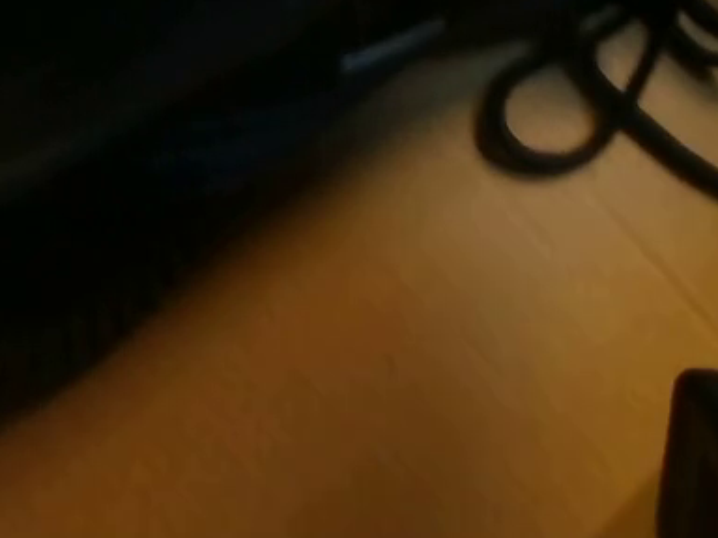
Query: Which has the larger distance to the camera, the spot at pixel 258,527 or the spot at pixel 617,2?
Result: The spot at pixel 617,2
Query: From where this photo was taken, how far away is the spot at pixel 40,402? No need to be exact.
Result: About 22 centimetres
Query: How far apart are the spot at pixel 305,393 and the spot at pixel 258,527 in real space, point to point? No need to be exact.
Result: About 3 centimetres
